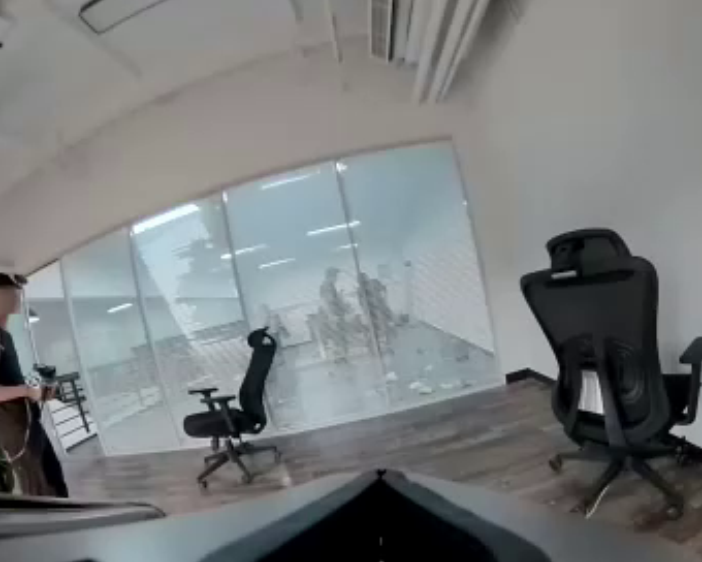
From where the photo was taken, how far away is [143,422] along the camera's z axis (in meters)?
2.768

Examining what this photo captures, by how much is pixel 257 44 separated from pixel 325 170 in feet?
4.174

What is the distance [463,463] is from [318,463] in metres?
1.004

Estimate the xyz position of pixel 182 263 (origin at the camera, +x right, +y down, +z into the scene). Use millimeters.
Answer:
(-1588, -185, 2818)

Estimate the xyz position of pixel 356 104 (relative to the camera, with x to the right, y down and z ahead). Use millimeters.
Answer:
(22, -1650, 2755)

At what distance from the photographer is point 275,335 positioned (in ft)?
8.877

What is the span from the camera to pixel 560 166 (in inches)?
64.72

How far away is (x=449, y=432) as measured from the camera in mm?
1918

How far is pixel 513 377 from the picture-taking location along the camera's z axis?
249.5 centimetres

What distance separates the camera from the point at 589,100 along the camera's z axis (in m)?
1.258

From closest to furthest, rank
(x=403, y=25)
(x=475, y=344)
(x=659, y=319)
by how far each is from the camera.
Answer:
(x=659, y=319) → (x=403, y=25) → (x=475, y=344)

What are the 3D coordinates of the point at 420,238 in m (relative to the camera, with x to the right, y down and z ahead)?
(0.593, -0.373, 2.654)

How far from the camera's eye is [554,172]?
5.635 ft

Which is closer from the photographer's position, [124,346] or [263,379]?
[263,379]

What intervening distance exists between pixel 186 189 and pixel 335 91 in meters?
1.661

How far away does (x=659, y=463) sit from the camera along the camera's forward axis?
799 mm

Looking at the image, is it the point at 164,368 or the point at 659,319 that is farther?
the point at 164,368

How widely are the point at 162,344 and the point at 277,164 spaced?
2009 millimetres

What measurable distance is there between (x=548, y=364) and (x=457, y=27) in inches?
101.96

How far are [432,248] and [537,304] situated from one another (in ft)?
5.297

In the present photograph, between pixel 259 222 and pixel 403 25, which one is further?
pixel 259 222

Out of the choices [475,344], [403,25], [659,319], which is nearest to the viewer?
[659,319]

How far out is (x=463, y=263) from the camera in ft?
8.565
